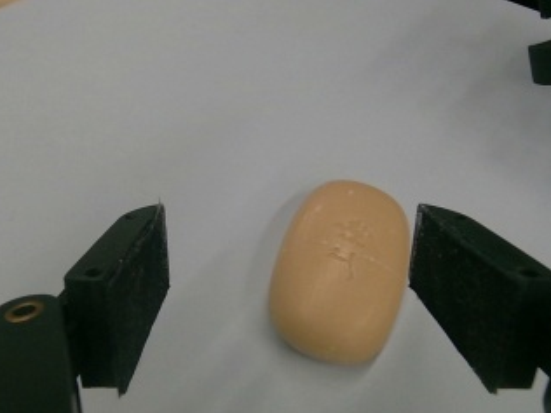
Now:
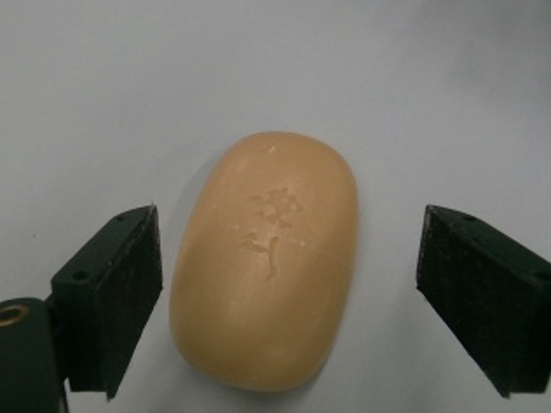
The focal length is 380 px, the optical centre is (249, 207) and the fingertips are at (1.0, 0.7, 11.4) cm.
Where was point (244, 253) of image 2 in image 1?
[331, 261]
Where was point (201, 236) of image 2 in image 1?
[297, 245]
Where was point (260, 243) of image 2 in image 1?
[342, 255]
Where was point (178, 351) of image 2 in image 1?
[270, 325]
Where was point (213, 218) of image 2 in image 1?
[306, 234]
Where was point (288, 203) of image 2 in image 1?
[362, 230]
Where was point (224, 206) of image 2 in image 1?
[314, 227]
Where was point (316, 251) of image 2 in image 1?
[381, 266]
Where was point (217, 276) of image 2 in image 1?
[309, 273]
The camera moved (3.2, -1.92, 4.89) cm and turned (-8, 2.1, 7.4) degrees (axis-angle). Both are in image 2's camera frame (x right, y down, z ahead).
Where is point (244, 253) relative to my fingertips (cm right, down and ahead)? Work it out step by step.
Match in image 1: (331, 261)
Lens distortion: small
With the camera's turn undone = (331, 261) rotated by (8, -2.1, -7.4) degrees = (319, 198)
Shift in x = 319 − 244 = 75 px
Pixels from centre = 319 − 249 = 70 px
Depth = (focal length × move right − pixels from centre × move ahead) / shift = (380 × 3.2 − 70 × 4.89) / 75 = (1216 − 342.3) / 75 = 873.7 / 75 = 11.6 cm
Right of the camera = (x − centre x) × depth / focal length = (244 − 249) × 11.6 / 380 = -0.2 cm
Down from the camera = (y − centre y) × depth / focal length = (253 − 207) × 11.6 / 380 = 1.4 cm
From the fingertips = (right, down, depth) − fingertips = (-0.2, 1.4, 11.6) − (1.0, 0.7, 11.4) = (-1.2, 0.7, 0.2) cm
Would closing now pinch that exact spot? yes
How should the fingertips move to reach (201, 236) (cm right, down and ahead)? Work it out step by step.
Match in image 1: (297, 245)
Lens distortion: small
With the camera's turn undone = (297, 245) rotated by (8, -2.1, -7.4) degrees = (284, 186)
Shift in x = 284 − 201 = 83 px
Pixels from centre = 284 − 249 = 35 px
Depth = (focal length × move right − pixels from centre × move ahead) / shift = (380 × 3.2 − 35 × 4.89) / 83 = (1216 − 171.15) / 83 = 1044.85 / 83 = 12.6 cm
Right of the camera = (x − centre x) × depth / focal length = (201 − 249) × 12.6 / 380 = -1.6 cm
Down from the camera = (y − centre y) × depth / focal length = (236 − 207) × 12.6 / 380 = 1.0 cm
From the fingertips = (right, down, depth) − fingertips = (-1.6, 1.0, 12.6) − (1.0, 0.7, 11.4) = (-2.6, 0.3, 1.2) cm
Would closing now pinch that exact spot? maybe
